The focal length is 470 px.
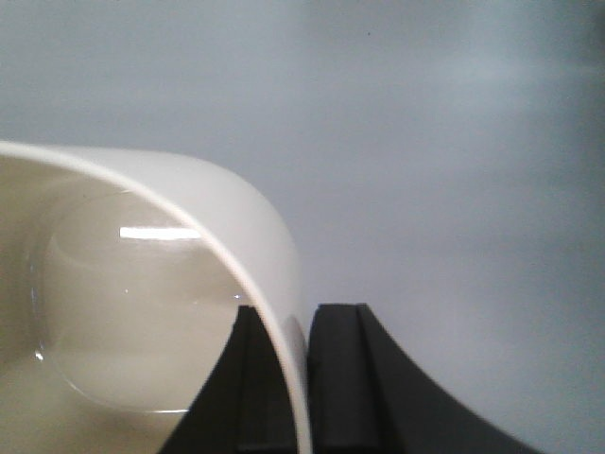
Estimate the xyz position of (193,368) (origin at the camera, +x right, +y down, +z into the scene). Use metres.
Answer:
(-0.038, 0.054, 0.162)

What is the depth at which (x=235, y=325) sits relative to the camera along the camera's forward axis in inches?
4.00

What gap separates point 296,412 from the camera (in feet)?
0.26

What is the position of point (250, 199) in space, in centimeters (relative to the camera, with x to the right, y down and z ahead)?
(-1.6, -0.3, 14.2)

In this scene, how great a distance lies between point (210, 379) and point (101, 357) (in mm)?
96

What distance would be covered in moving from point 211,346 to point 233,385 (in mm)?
84

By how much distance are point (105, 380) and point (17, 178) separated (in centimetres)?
7.3

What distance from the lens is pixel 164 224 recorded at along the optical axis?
15.7cm

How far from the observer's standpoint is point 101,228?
15.7 centimetres

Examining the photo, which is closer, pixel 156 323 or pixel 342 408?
pixel 342 408

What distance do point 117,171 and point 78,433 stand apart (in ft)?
0.34

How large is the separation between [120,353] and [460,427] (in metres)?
0.13

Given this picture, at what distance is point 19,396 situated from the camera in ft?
0.50

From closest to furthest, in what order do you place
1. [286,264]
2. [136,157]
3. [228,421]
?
[228,421]
[136,157]
[286,264]

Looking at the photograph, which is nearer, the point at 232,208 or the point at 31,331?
the point at 232,208

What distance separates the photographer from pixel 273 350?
0.09 m

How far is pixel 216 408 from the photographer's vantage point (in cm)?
7.6

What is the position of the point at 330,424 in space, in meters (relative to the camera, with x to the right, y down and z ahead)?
(0.004, 0.034, 0.076)

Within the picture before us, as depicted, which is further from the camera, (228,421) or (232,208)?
(232,208)

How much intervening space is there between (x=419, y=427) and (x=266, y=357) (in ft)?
0.11

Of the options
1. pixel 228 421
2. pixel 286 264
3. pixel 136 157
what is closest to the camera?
pixel 228 421

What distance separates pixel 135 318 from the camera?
0.533ft

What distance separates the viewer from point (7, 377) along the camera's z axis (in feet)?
0.50
